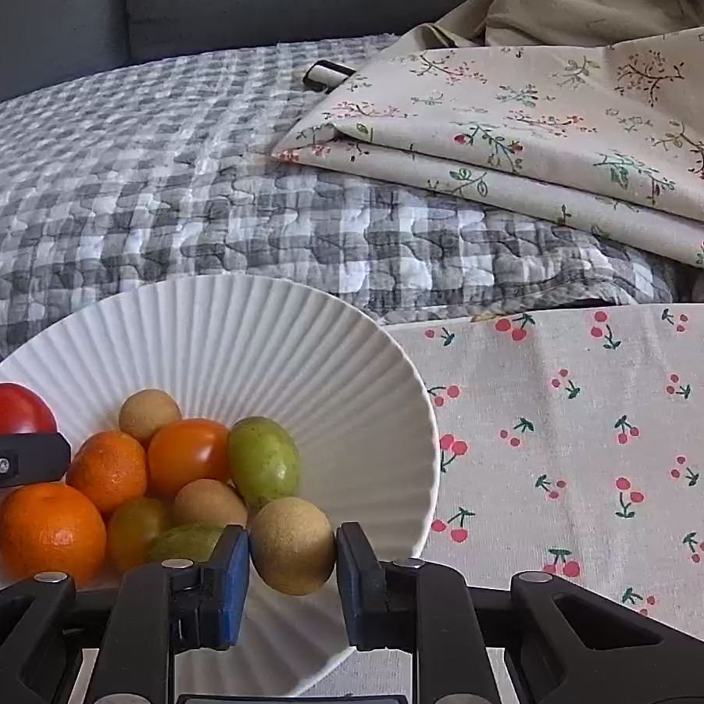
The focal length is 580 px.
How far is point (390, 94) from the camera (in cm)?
35.9
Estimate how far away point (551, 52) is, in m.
0.36
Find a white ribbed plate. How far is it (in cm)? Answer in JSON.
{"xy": [234, 346], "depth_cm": 26.8}
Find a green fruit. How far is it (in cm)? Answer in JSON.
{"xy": [264, 459], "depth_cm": 21.0}
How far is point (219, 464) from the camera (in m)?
0.22
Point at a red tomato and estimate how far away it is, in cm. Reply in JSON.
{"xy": [8, 405], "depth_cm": 21.0}
